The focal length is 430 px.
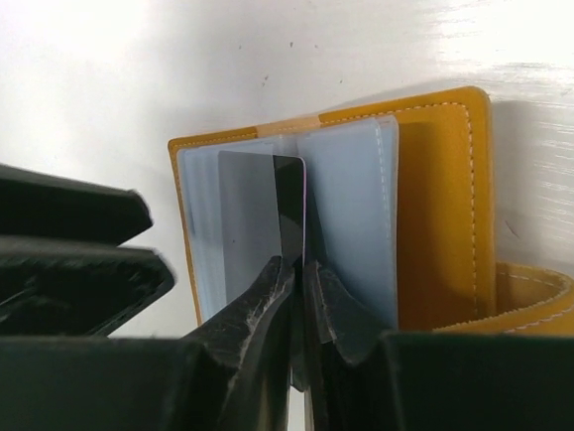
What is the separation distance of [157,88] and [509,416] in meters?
0.224

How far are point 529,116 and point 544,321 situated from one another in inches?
1.99

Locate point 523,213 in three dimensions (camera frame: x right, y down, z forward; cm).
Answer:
(6.3, -0.1, 11.0)

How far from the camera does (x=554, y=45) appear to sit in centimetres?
9.8

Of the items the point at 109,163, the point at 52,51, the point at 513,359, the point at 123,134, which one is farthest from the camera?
the point at 52,51

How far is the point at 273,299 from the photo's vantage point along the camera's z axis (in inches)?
4.03

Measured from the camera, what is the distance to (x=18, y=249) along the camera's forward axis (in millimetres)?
115

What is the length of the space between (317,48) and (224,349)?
0.112 m

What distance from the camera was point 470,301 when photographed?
115 mm

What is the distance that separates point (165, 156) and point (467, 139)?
165mm

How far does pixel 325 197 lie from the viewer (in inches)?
5.37

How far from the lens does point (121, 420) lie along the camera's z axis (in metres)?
0.031

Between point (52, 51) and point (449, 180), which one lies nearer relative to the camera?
point (449, 180)

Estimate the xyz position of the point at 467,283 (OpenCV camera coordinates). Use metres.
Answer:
(0.049, 0.019, 0.115)

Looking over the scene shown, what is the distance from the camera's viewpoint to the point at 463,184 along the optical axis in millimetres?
110

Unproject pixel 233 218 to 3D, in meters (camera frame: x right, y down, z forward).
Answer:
(-0.022, 0.001, 0.176)

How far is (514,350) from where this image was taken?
0.032m

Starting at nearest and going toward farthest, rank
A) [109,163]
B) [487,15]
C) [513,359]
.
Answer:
[513,359]
[487,15]
[109,163]

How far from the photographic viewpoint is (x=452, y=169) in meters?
0.112

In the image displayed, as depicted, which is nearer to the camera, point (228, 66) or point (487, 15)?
point (487, 15)

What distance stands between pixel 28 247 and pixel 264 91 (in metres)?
0.098

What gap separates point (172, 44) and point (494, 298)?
177 millimetres
